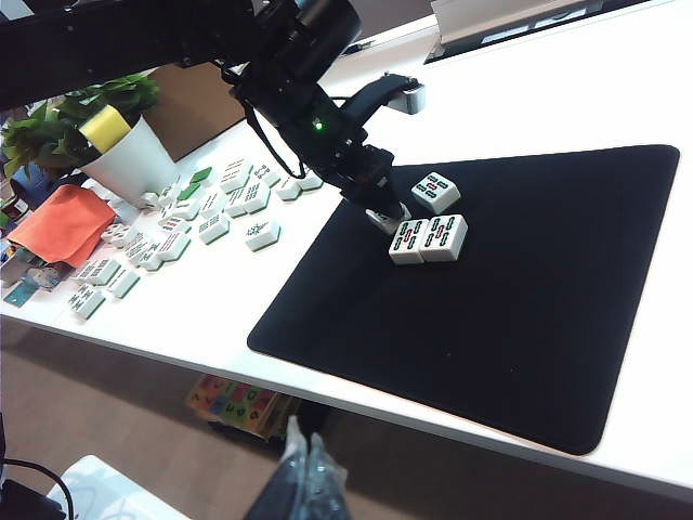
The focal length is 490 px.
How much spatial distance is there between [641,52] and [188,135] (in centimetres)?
88.3

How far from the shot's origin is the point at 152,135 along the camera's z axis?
3.246 feet

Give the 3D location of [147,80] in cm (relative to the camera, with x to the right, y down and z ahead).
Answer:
(-40.3, -35.0, 97.4)

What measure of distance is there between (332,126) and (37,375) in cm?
258.9

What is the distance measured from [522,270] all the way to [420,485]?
0.90 meters

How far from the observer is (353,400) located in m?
0.43

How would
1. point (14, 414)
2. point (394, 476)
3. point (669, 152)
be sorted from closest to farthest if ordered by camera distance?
point (669, 152) < point (394, 476) < point (14, 414)

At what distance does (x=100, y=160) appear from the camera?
3.023 ft

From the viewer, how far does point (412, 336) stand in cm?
43.2

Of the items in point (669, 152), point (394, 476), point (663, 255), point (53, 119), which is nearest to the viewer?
point (663, 255)

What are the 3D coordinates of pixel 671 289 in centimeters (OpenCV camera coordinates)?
(22.2, 2.2, 34.4)

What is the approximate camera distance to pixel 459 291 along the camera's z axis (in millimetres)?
438

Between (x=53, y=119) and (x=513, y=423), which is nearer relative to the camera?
(x=513, y=423)

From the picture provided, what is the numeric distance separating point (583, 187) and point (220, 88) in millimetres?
835

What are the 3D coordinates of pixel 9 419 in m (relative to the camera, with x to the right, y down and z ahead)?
(-1.582, 0.743, 2.267)

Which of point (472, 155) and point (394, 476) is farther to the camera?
point (394, 476)

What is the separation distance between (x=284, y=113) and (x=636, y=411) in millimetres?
346

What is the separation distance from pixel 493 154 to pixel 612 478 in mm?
355

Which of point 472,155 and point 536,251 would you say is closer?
point 536,251

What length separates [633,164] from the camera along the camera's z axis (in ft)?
1.42

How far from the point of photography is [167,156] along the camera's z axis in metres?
1.03

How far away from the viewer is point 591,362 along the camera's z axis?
0.34m

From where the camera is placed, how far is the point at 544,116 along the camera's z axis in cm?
55.2
